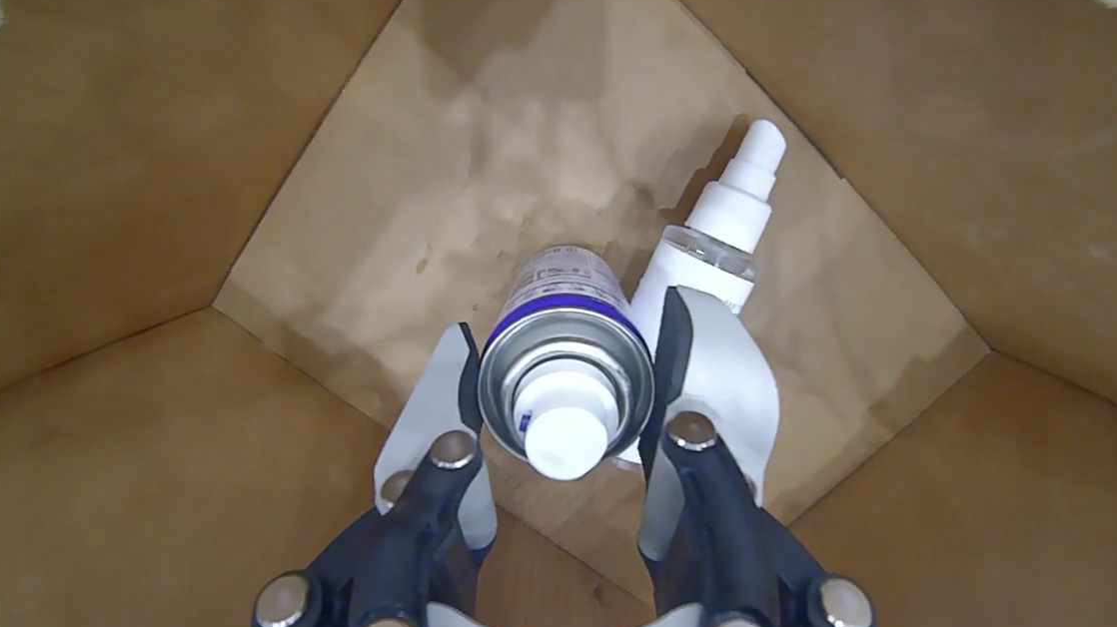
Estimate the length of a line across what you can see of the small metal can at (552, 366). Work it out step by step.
True span ≈ 3.7 cm
Edge pixels: (480, 398), (636, 330)
Apparent span = √((636 - 480)² + (398 - 330)²) = 170 px
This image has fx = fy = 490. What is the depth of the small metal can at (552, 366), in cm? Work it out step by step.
Distance from the camera = focal length × true span / apparent span = 490 × 3.7 / 170 = 10.7 cm
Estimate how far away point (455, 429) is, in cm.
9.3
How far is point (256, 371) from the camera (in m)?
0.211
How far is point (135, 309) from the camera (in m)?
0.174
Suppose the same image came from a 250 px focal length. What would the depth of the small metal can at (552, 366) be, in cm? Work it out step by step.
Distance from the camera = focal length × true span / apparent span = 250 × 3.7 / 170 = 5.4 cm
